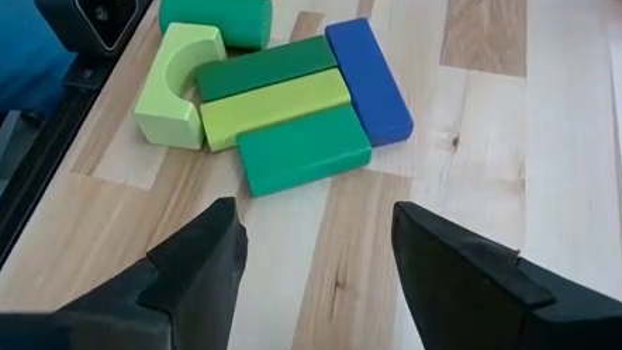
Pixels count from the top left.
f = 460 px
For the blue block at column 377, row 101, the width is 2.4 centimeters.
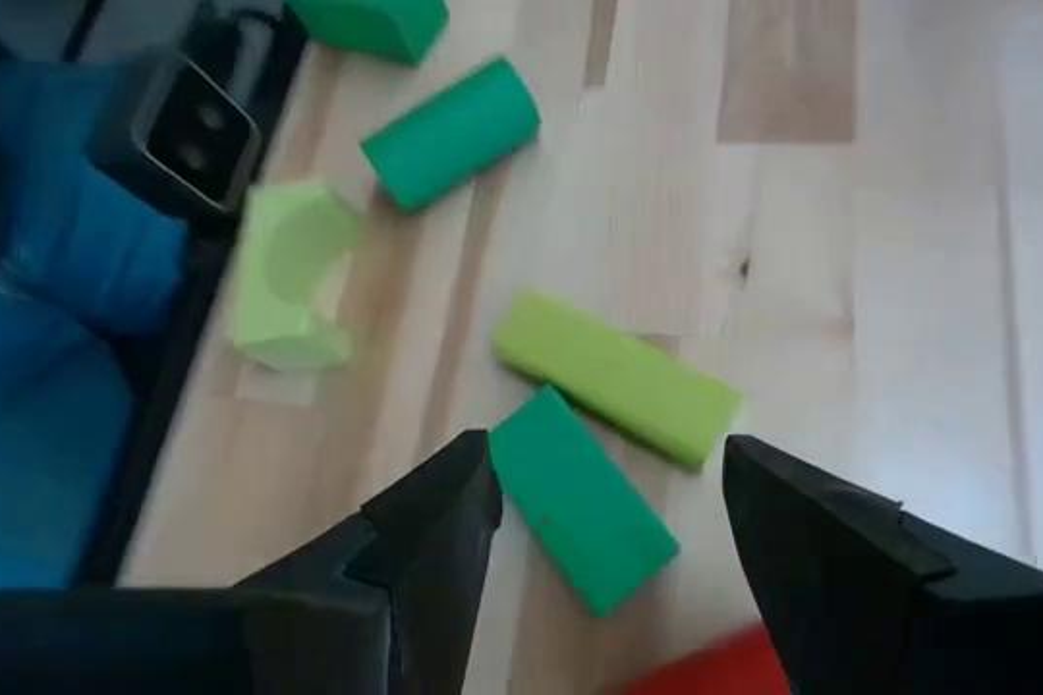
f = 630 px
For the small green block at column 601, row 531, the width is 2.9 centimeters.
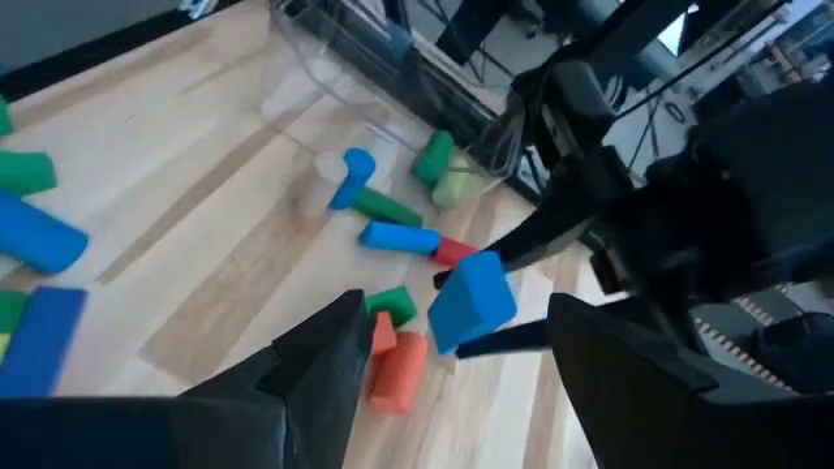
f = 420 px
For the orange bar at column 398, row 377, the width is 3.3 centimeters.
